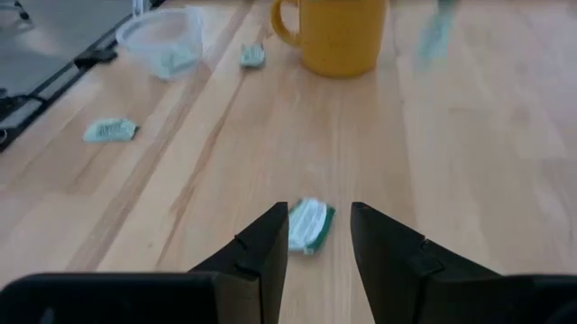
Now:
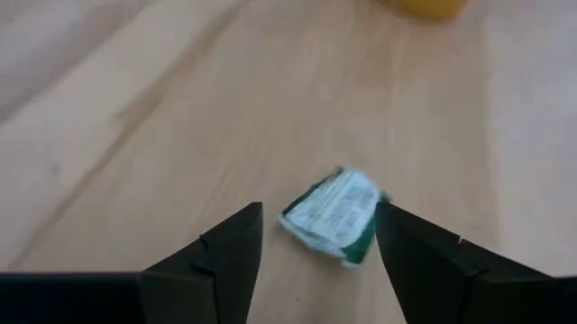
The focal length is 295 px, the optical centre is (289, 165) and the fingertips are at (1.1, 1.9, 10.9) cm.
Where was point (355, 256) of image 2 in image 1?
[313, 248]
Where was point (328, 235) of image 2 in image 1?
[298, 240]
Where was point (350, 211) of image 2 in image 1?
[310, 223]
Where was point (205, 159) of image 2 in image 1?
[223, 216]
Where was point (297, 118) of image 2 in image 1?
[271, 176]
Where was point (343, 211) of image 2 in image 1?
[307, 223]
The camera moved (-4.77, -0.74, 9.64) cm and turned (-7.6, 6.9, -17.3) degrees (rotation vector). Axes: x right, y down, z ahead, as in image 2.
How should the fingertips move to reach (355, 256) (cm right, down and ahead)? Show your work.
In image 1: (313, 248)
Lens distortion: small
With the camera's turn undone = (313, 248) rotated by (7.6, -6.9, 17.3) degrees = (258, 206)
Disparity in x = 258 - 355 = -97 px
Pixels from centre = 258 - 289 = -31 px
Depth = (focal length × move right - pixels from centre × move ahead) / disparity = (295 × (-4.77) - (-31) × 9.64) / (-97) = (-1407.15 - (-298.84)) / (-97) = -1108.31 / (-97) = 11.4 cm
Right of the camera = (x - centre x) × depth / focal length = (355 - 289) × 11.4 / 295 = 2.6 cm
Down from the camera = (y - centre y) × depth / focal length = (256 - 165) × 11.4 / 295 = 3.5 cm
From the fingertips = (right, down, depth) - fingertips = (2.6, 3.5, 11.4) - (1.1, 1.9, 10.9) = (1.5, 1.6, 0.5) cm
Between the fingers? maybe
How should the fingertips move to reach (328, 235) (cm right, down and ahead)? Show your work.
In image 1: (298, 240)
Lens distortion: small
With the camera's turn undone = (298, 240) rotated by (7.6, -6.9, 17.3) degrees = (247, 194)
Disparity in x = 247 - 328 = -81 px
Pixels from centre = 247 - 289 = -42 px
Depth = (focal length × move right - pixels from centre × move ahead) / disparity = (295 × (-4.77) - (-42) × 9.64) / (-81) = (-1407.15 - (-404.88)) / (-81) = -1002.27 / (-81) = 12.4 cm
Right of the camera = (x - centre x) × depth / focal length = (328 - 289) × 12.4 / 295 = 1.6 cm
Down from the camera = (y - centre y) × depth / focal length = (235 - 165) × 12.4 / 295 = 2.9 cm
From the fingertips = (right, down, depth) - fingertips = (1.6, 2.9, 12.4) - (1.1, 1.9, 10.9) = (0.5, 1.0, 1.5) cm
Between the fingers? maybe
